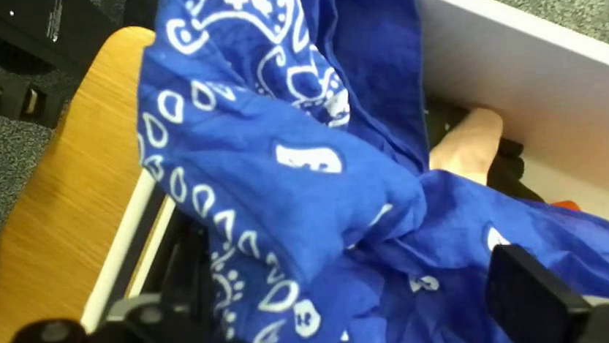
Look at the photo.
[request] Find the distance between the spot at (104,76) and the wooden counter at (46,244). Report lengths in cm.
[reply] 11.5 cm
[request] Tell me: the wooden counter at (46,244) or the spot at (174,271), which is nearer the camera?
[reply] The spot at (174,271)
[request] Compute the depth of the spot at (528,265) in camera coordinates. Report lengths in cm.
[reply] 14.8 cm
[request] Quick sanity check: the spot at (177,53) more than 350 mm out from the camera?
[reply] No
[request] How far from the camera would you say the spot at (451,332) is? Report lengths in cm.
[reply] 21.4 cm
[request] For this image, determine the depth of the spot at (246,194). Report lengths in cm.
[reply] 13.3 cm
